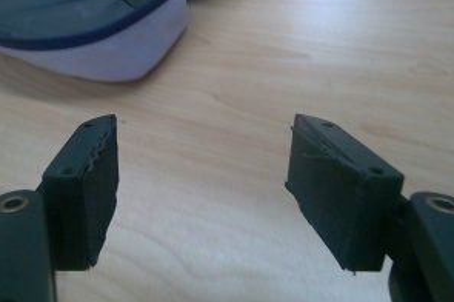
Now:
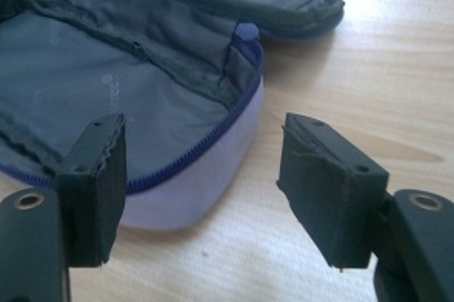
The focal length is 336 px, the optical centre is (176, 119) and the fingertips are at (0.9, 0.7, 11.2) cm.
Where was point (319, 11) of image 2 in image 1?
out of view
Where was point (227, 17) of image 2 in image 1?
out of view
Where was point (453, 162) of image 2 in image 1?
[318, 58]
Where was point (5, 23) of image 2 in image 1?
out of view
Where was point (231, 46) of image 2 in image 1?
out of view
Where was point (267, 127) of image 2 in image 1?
[195, 31]
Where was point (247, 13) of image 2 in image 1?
out of view
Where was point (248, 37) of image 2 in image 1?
out of view
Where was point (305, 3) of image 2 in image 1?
out of view
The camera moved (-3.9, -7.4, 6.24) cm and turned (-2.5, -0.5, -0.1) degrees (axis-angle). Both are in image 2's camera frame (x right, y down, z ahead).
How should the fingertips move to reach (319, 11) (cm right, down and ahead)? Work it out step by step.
In image 1: out of view, so can't triangulate
Depth by eye ≈ 19.0 cm
Right of the camera = (x − centre x) × depth ÷ focal length = (319 − 176) × 19.0 ÷ 336 = 8.1 cm
Down from the camera = (y − centre y) × depth ÷ focal length = (11 − 119) × 19.0 ÷ 336 = -6.1 cm
Offset = (right, down, depth) − fingertips = (8.1, -6.1, 19.0) − (0.9, 0.7, 11.2) = (7.2, -6.8, 7.8) cm
If I closed now, would that point be between the fingertips? no
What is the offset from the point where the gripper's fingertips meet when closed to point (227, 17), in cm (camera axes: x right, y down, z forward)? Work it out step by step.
In image 1: out of view, so can't triangulate
Depth by eye ≈ 17.5 cm
Right of the camera = (x − centre x) × depth ÷ focal length = (227 − 176) × 17.5 ÷ 336 = 2.7 cm
Down from the camera = (y − centre y) × depth ÷ focal length = (17 − 119) × 17.5 ÷ 336 = -5.3 cm
Offset = (right, down, depth) − fingertips = (2.7, -5.3, 17.5) − (0.9, 0.7, 11.2) = (1.8, -6.0, 6.3) cm
If I closed now, would that point be between the fingertips? no
